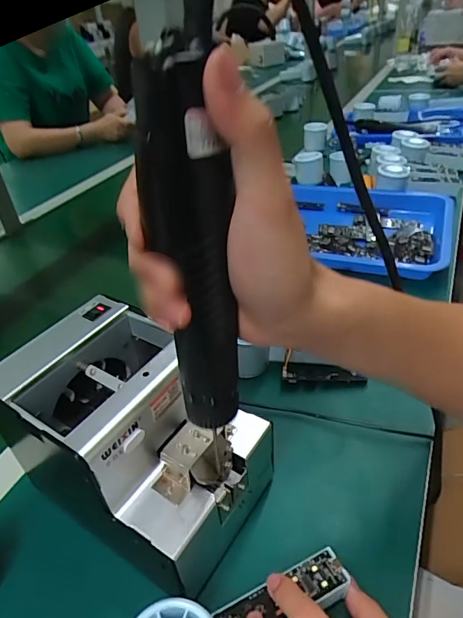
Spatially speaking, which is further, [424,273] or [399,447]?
[424,273]

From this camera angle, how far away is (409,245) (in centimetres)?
65.8

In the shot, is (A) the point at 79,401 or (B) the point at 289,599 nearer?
(B) the point at 289,599

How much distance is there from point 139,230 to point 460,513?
80.6 centimetres

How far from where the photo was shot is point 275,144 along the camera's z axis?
0.164 meters

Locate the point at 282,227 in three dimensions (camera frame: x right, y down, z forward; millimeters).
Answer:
(21, -34, 179)

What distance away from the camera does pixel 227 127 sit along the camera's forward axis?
0.527ft

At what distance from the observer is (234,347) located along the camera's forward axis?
0.821ft

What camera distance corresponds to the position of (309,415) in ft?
1.426

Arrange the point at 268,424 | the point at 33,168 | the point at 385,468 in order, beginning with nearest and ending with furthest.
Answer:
the point at 268,424, the point at 385,468, the point at 33,168

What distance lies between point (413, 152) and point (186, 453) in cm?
82.8

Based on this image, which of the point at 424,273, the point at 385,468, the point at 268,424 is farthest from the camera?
the point at 424,273

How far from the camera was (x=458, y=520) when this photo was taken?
2.431 ft

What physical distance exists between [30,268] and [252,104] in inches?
31.96

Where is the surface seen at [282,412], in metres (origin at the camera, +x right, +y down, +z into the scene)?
(0.053, 0.106, 0.442)

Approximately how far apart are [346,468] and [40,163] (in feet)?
4.208

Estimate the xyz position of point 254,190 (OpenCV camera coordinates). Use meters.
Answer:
(0.009, -0.047, 0.171)

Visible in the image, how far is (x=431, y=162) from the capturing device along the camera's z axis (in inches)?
34.33

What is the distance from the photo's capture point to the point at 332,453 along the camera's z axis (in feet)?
1.354

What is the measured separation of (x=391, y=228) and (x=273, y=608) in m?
0.608

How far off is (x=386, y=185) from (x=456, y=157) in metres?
0.235

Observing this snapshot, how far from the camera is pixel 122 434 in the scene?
278 mm
